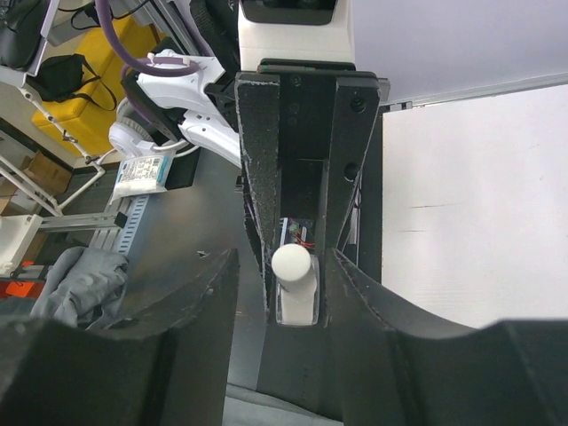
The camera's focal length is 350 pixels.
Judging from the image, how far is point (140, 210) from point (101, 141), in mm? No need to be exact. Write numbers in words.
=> One thousand eight hundred forty millimetres.
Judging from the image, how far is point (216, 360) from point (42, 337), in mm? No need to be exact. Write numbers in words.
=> Seventy-five millimetres.
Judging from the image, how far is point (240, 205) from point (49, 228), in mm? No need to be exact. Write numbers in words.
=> Five hundred twenty millimetres.
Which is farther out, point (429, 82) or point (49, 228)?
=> Point (49, 228).
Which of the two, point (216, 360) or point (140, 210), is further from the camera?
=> Point (140, 210).
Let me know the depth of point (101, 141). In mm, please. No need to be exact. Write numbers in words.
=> Two thousand two hundred eighty-five millimetres.
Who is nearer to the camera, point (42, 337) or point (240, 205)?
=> Point (42, 337).
